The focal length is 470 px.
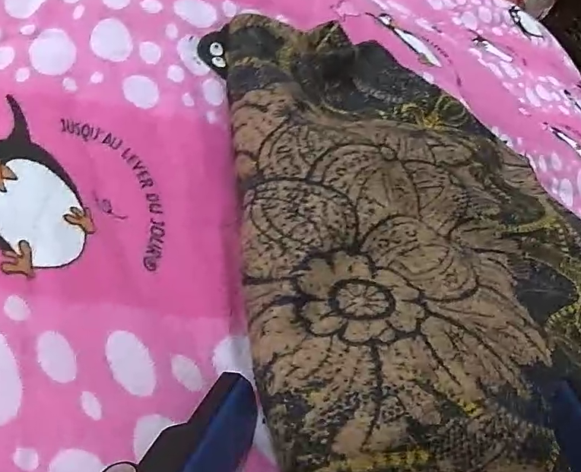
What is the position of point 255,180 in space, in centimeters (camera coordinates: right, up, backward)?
(-1.1, 1.6, -13.9)

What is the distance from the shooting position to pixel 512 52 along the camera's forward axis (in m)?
0.432

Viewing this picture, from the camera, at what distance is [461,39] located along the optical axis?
1.273ft

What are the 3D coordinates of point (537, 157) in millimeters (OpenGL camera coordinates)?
(173, 58, -296)

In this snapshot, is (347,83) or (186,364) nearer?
(186,364)

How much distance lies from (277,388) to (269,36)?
13.5 cm

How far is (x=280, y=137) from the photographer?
148mm

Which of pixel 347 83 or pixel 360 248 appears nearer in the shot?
pixel 360 248

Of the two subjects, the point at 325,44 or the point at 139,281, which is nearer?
the point at 139,281

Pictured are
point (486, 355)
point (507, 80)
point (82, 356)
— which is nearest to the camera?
point (82, 356)

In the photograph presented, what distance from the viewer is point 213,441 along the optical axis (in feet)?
0.287

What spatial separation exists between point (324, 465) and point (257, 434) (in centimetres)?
2.0

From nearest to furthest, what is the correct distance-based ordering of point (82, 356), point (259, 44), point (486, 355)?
point (82, 356)
point (486, 355)
point (259, 44)

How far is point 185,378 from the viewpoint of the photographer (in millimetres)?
105

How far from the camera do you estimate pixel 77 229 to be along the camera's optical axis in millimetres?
113

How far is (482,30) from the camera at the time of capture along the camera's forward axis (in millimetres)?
448

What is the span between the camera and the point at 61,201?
11.4 cm

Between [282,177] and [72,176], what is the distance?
6.3 centimetres

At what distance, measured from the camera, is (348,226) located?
5.35 inches

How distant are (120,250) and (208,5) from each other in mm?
117

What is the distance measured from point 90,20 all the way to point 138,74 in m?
0.032

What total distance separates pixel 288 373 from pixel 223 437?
24mm

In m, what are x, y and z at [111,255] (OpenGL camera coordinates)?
(-0.047, -0.005, -0.114)
